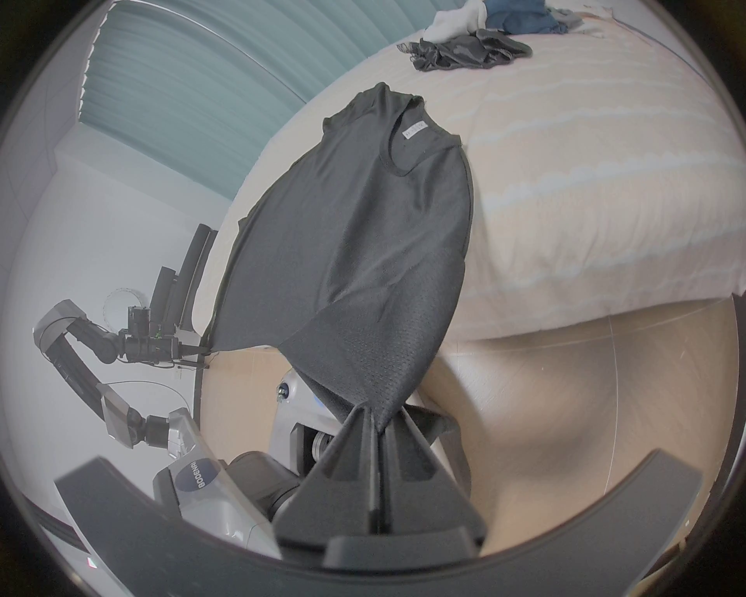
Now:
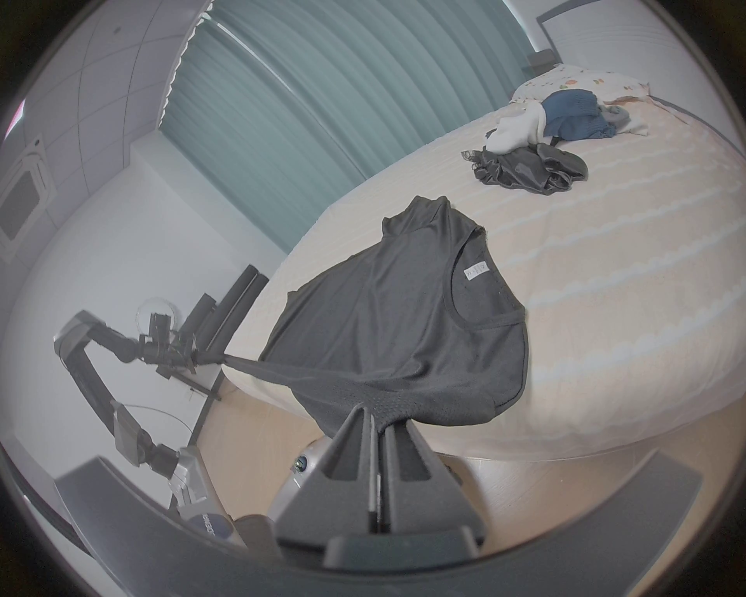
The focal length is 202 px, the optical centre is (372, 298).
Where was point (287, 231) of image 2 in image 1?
[232, 179]
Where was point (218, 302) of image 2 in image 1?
[178, 272]
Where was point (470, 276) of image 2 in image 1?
[408, 136]
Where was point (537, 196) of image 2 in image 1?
[477, 71]
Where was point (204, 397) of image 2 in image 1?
[193, 369]
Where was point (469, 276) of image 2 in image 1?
[408, 135]
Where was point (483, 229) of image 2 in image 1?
[420, 97]
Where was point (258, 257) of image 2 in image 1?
[207, 214]
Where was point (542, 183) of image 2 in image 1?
[481, 58]
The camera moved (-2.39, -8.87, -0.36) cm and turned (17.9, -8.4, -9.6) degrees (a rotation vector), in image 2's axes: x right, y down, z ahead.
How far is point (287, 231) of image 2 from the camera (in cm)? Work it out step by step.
Same point in image 1: (232, 179)
Lens distortion: too large to triangulate
Estimated depth ≈ 242.3 cm
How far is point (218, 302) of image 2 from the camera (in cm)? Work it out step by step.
Same point in image 1: (178, 272)
Lens distortion: too large to triangulate
Estimated depth ≈ 201.6 cm
